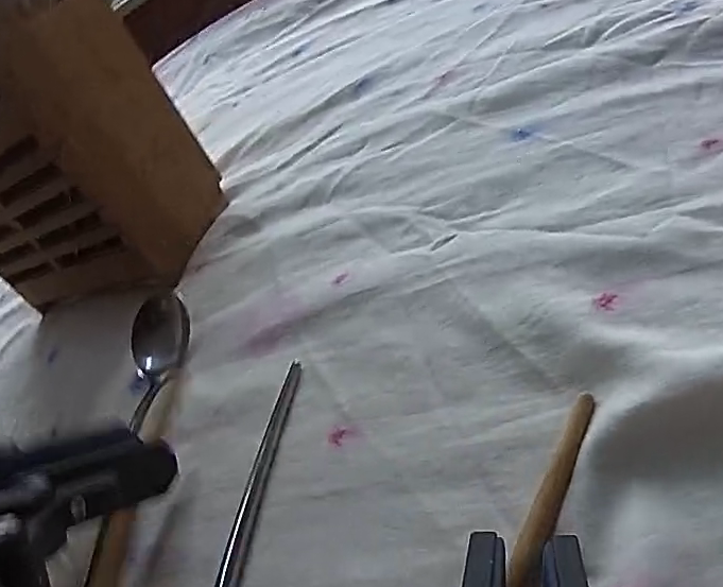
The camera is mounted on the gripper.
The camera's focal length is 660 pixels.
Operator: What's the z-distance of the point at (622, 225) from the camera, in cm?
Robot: Approximately 17.3 cm.
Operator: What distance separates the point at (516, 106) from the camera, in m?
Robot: Close to 0.245 m.
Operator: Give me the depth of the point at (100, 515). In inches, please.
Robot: 6.6 in.
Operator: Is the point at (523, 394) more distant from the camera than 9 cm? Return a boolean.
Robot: True
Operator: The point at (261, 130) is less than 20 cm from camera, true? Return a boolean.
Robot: False
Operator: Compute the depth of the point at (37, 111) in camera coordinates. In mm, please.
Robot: Maybe 235 mm.
